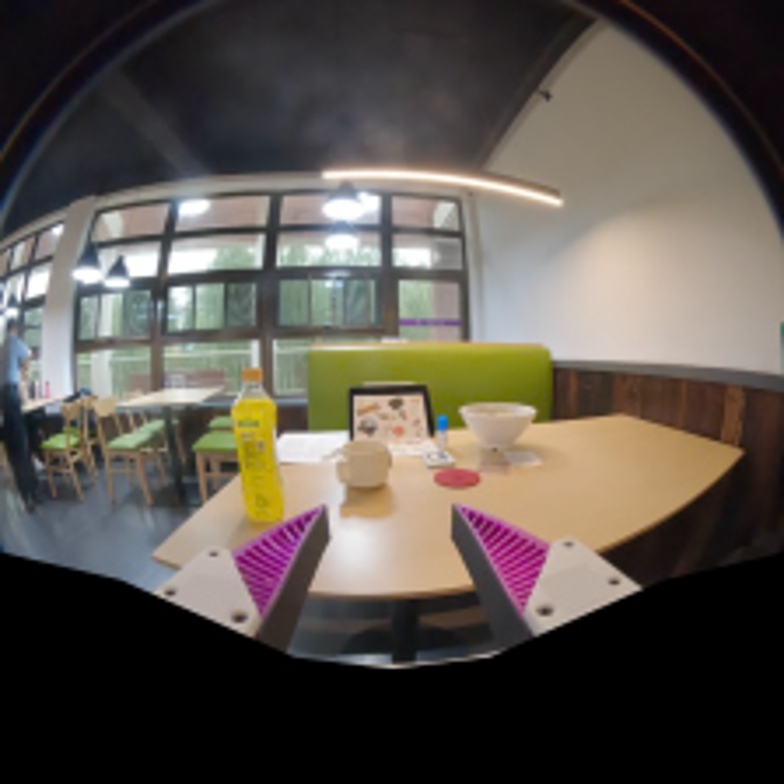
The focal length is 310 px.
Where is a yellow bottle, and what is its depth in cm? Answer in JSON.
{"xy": [257, 449], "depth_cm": 38.6}
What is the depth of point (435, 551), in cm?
33.2
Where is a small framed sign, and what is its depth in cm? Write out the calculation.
Pixel: (393, 411)
Edges: (351, 414), (432, 414)
Span in the image = 432 − 351 = 81 px
True span ≈ 24.4 cm
Distance from the camera = focal length × true span ÷ span in the image = 310 × 24.4 ÷ 81 = 93.4 cm
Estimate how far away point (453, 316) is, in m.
3.569
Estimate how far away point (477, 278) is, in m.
3.286
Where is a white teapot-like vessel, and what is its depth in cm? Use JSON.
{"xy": [365, 460], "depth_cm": 51.1}
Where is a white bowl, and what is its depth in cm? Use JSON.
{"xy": [498, 428], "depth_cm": 69.1}
